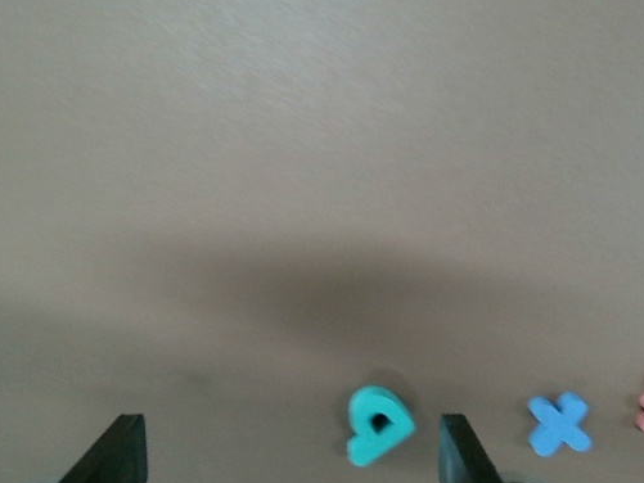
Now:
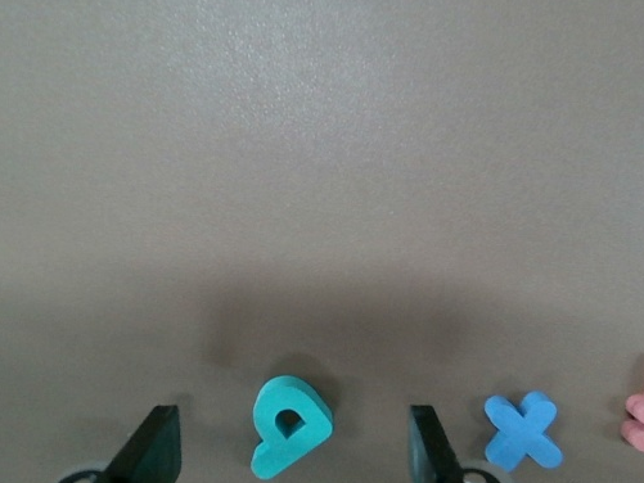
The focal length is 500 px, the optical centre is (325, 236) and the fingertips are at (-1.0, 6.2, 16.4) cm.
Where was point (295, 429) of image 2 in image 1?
[384, 428]
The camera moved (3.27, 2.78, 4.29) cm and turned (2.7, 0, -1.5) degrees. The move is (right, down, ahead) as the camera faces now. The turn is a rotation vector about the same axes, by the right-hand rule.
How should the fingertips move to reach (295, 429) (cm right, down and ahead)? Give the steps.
Match in image 1: (384, 428)
Lens distortion: small
With the camera's turn undone = (384, 428) rotated by (-2.7, 0, 1.5) degrees = (380, 457)
Disparity in x = 380 - 295 = 85 px
Pixels from centre = 380 - 325 = 55 px
Depth = (focal length * move right - pixels from centre * move ahead) / disparity = (500 * 3.27 - 55 * 4.29) / 85 = (1635 - 235.95) / 85 = 1399.05 / 85 = 16.5 cm
Right of the camera = (x - centre x) * depth / focal length = (295 - 325) * 16.5 / 500 = -1.0 cm
Down from the camera = (y - centre y) * depth / focal length = (429 - 236) * 16.5 / 500 = 6.4 cm
From the fingertips = (right, down, depth) - fingertips = (-1.0, 6.4, 16.5) - (-1.0, 6.2, 16.4) = (0.0, 0.2, 0.1) cm
Between the fingers? yes
